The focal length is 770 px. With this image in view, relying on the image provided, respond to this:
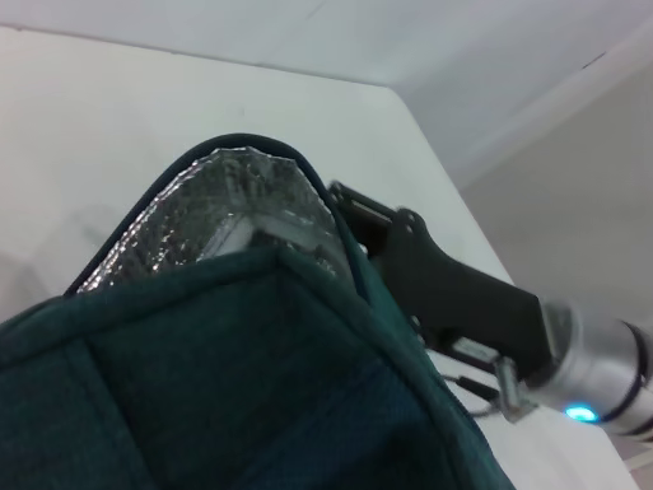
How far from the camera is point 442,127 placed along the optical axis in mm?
1127

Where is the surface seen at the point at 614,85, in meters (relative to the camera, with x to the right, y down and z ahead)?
(0.510, -0.283, 1.421)

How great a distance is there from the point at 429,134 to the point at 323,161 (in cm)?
48.7

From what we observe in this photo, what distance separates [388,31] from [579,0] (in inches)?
11.84

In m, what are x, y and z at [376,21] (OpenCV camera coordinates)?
(0.043, -0.194, 0.684)

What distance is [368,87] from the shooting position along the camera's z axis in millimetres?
830

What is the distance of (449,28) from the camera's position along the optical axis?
785 mm

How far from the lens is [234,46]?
0.603m

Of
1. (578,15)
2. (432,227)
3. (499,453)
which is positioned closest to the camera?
(499,453)

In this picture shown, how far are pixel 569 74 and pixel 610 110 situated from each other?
29.5 centimetres

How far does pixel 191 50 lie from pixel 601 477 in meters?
0.557

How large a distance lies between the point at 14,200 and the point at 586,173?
49.96 inches

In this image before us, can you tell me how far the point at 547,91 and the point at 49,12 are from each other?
0.921 metres

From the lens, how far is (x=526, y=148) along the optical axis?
4.946 ft

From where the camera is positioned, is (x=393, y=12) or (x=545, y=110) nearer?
(x=393, y=12)

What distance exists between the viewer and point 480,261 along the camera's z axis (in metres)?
0.821

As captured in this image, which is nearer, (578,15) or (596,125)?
(578,15)

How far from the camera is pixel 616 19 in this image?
103.7 cm

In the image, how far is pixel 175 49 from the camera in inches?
22.07

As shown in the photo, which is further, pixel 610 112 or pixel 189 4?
pixel 610 112

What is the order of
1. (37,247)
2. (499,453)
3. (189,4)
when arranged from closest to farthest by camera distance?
(37,247), (189,4), (499,453)

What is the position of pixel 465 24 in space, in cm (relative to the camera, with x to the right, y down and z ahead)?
(13.8, -22.0, 79.3)

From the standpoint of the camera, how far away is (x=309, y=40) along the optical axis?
0.655 meters
